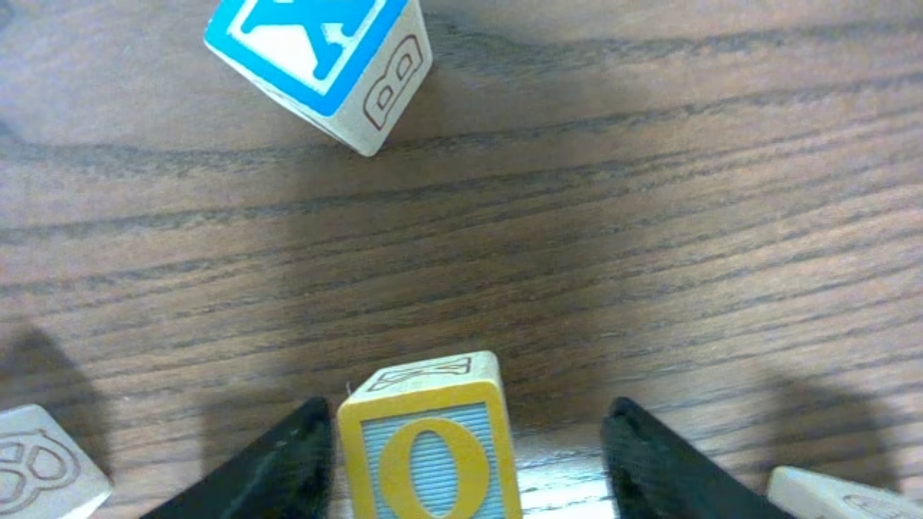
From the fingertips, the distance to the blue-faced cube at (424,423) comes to 1.6 centimeters.
